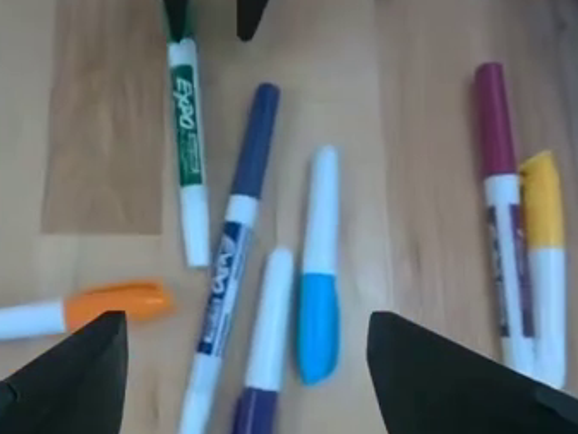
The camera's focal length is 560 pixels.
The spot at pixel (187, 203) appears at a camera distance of 20 cm.
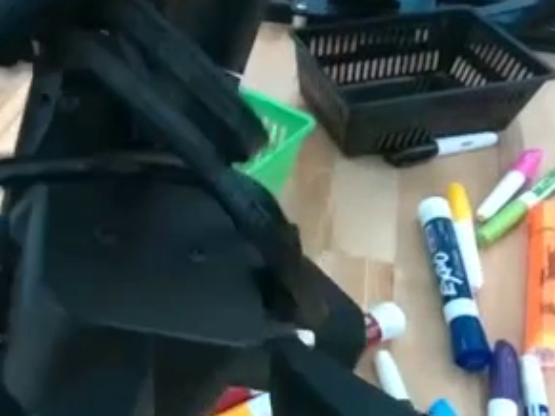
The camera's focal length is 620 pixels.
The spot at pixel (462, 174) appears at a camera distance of 46 cm.
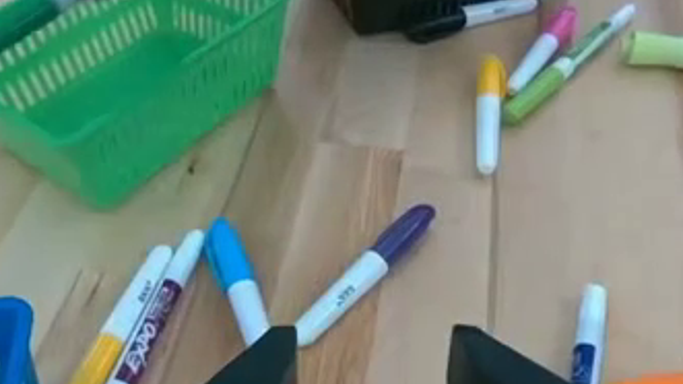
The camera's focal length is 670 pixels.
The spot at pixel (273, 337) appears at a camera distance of 10 cm.
